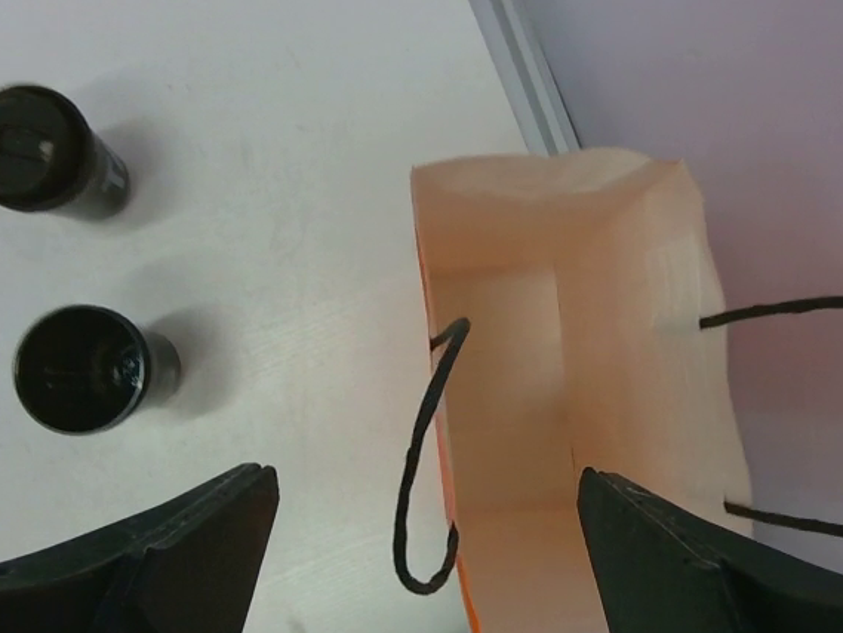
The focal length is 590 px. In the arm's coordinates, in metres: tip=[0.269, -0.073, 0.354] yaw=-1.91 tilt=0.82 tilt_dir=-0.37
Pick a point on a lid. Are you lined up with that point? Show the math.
Lid: pixel (28, 137)
Spot straight below the gripper: (401, 340)
Error right in the image ≈ -0.245 m
Error up in the image ≈ 0.137 m
Image right, in the arm's axes = (cos(yaw), sin(yaw)) = (cos(-1.91), sin(-1.91)) = (-0.333, -0.943)
Image up, in the arm's axes = (-sin(yaw), cos(yaw)) = (0.943, -0.333)
Move = error right * image right + error up * image up = -0.245 * (-0.333, -0.943) + 0.137 * (0.943, -0.333) = (0.211, 0.185) m
Target = tip + move = (0.269, -0.073) + (0.211, 0.185) = (0.480, 0.112) m
Distance to move = sqrt(0.211^2 + 0.185^2) = 0.281 m
Lined up (within 0.02 m)? 0.281 >= 0.02, so no
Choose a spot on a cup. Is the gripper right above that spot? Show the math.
Cup: pixel (88, 366)
Spot straight below the gripper: (401, 340)
Error right in the image ≈ -0.228 m
Error up in the image ≈ -0.017 m
Image right, in the arm's axes = (cos(yaw), sin(yaw)) = (cos(-1.91), sin(-1.91)) = (-0.333, -0.943)
Image up, in the arm's axes = (-sin(yaw), cos(yaw)) = (0.943, -0.333)
Move = error right * image right + error up * image up = -0.228 * (-0.333, -0.943) + (-0.017) * (0.943, -0.333) = (0.060, 0.221) m
Target = tip + move = (0.269, -0.073) + (0.060, 0.221) = (0.329, 0.148) m
Distance to move = sqrt(0.060^2 + 0.221^2) = 0.229 m
Lined up (within 0.02 m)? 0.229 >= 0.02, so no
